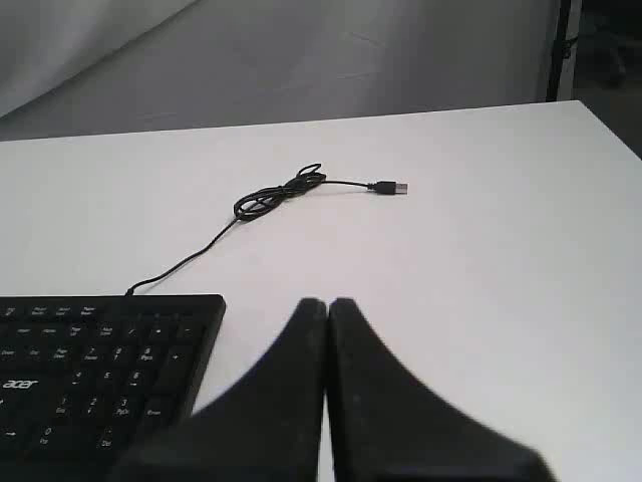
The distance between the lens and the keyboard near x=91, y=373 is 0.30m.
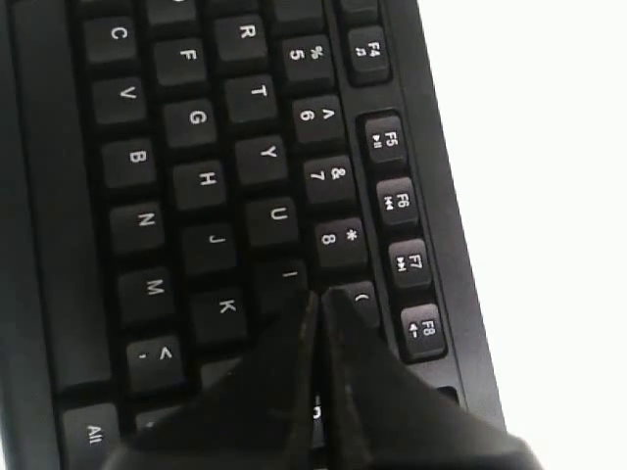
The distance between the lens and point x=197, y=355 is 0.14m.
